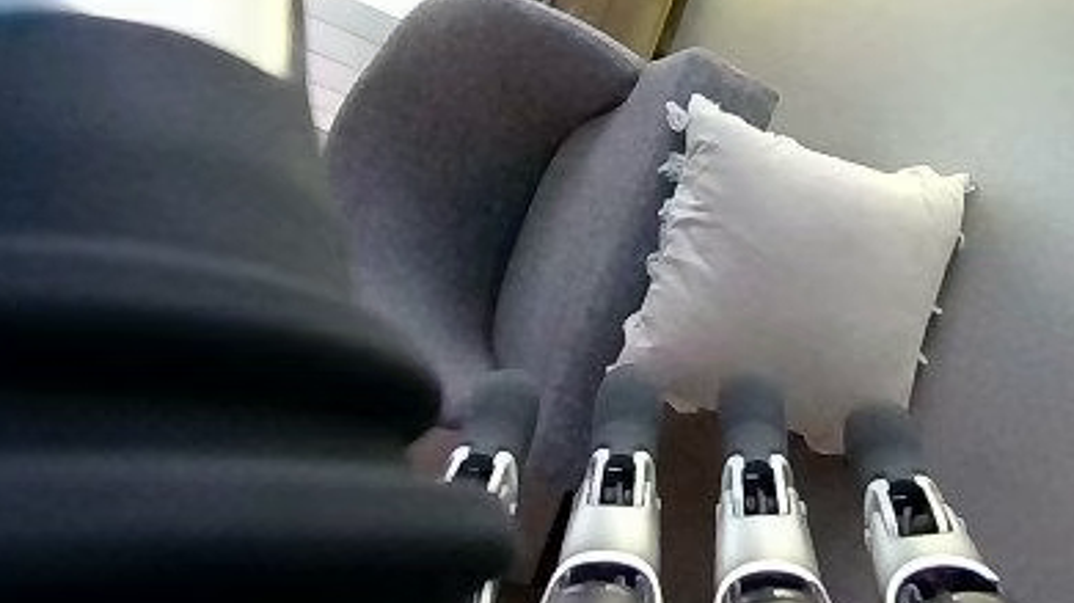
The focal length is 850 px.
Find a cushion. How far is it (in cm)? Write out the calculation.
Location: (797, 268)
Edge pixels: (662, 244), (926, 324)
Size in the image = sqrt((926 - 662)**2 + (324 - 244)**2) = 276 px
Actual size ~ 35.4 cm
Distance = focal length * actual size / size in the image = 850 * 35.4 / 276 = 109.0 cm
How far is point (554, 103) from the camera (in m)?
1.55
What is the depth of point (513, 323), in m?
1.40
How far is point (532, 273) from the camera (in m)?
1.41
